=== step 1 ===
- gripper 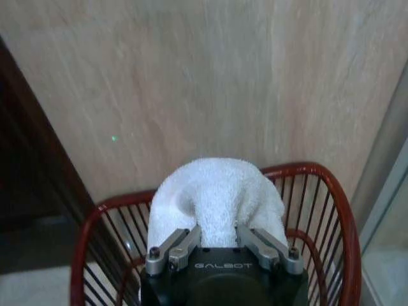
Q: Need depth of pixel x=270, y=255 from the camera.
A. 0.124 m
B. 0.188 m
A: A.
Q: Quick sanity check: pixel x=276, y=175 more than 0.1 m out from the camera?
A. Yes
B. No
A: A.
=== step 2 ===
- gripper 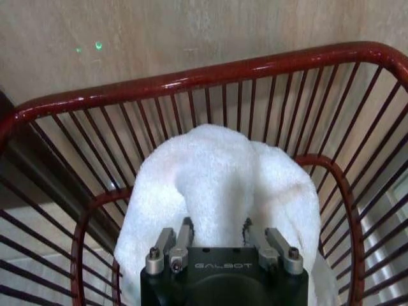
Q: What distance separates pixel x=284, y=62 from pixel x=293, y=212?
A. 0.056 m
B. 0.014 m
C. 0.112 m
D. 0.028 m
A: C.
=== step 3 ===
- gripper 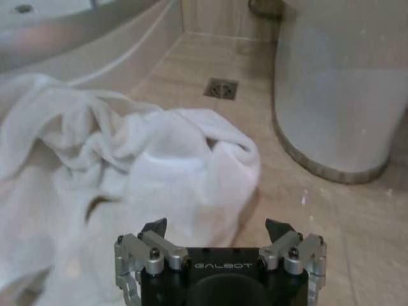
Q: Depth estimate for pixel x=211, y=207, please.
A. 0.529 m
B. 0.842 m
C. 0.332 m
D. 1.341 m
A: C.
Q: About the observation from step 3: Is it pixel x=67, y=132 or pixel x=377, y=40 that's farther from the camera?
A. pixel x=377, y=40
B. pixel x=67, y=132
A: B.
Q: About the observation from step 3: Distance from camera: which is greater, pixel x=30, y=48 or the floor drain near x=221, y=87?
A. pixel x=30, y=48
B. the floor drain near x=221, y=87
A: B.
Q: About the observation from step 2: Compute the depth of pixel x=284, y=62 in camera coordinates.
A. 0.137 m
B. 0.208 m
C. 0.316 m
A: B.
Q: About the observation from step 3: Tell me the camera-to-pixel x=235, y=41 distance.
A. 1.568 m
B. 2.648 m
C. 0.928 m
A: C.
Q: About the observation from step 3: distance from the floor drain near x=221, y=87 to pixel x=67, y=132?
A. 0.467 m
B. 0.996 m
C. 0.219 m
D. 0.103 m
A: A.
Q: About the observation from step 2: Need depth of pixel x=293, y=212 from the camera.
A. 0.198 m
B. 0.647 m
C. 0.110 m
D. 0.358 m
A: A.
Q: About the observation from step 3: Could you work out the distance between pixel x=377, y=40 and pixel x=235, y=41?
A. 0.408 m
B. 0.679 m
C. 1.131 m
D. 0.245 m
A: B.
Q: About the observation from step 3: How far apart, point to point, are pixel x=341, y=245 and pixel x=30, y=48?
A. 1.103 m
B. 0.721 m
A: B.
